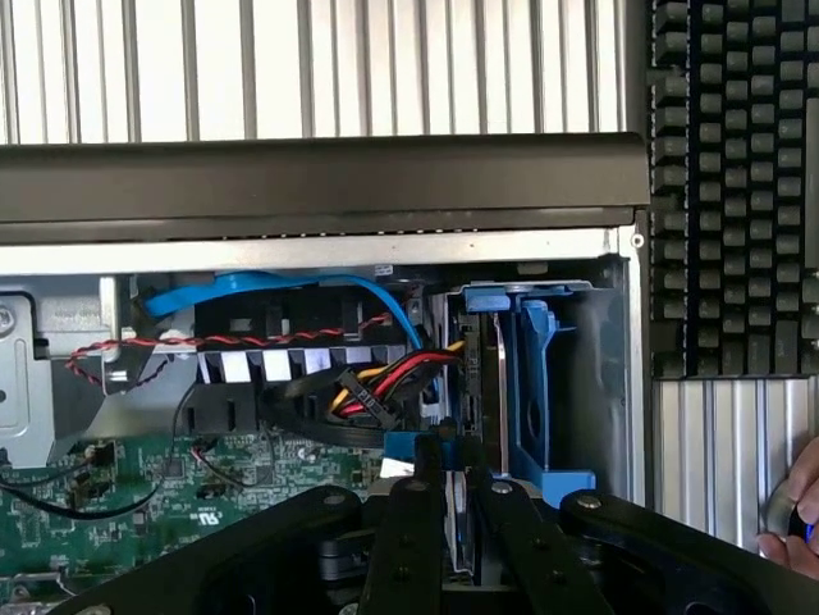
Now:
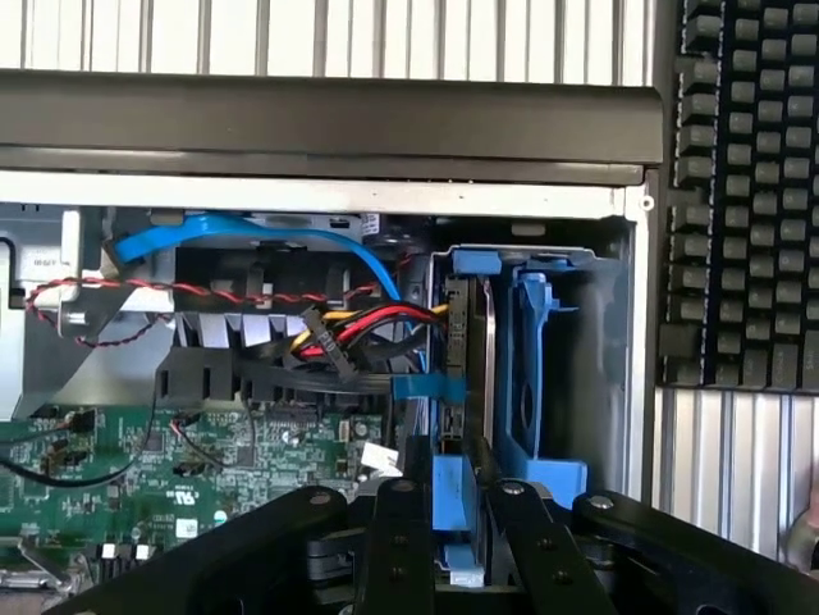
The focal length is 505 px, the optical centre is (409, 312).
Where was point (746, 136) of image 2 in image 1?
[715, 144]
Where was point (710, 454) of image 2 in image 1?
[695, 438]
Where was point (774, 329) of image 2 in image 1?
[748, 322]
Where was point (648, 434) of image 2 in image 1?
[647, 444]
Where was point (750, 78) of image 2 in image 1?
[717, 90]
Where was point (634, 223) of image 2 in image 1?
[627, 259]
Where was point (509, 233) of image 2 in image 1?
[515, 272]
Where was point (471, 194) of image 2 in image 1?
[480, 242]
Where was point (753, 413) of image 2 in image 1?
[732, 398]
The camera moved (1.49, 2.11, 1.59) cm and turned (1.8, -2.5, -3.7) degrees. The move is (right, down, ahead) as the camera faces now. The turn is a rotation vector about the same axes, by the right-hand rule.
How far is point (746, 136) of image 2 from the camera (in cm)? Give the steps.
Same point in image 1: (715, 144)
Lens distortion: small
With the camera's turn undone = (715, 144) rotated by (-1.8, 2.5, 3.7) degrees = (753, 178)
Disparity in y = 178 − 136 = 42 px
Pixels from centre = 178 − 312 = -134 px
Depth = (focal length × move down − pixels from centre × move ahead) / disparity = (505 × 2.11 − (-134) × 1.59) / 42 = (1065.55 − (-213.06)) / 42 = 1278.61 / 42 = 30.4 cm
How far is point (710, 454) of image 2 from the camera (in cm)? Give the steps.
Same point in image 1: (695, 438)
Lens distortion: small
With the camera's turn undone = (695, 438) rotated by (-1.8, 2.5, 3.7) degrees = (718, 478)
Disparity in y = 478 − 454 = 24 px
Pixels from centre = 478 − 312 = 166 px
Depth = (focal length × move down − pixels from centre × move ahead) / disparity = (505 × 2.11 − 166 × 1.59) / 24 = (1065.55 − 263.94) / 24 = 801.61 / 24 = 33.4 cm
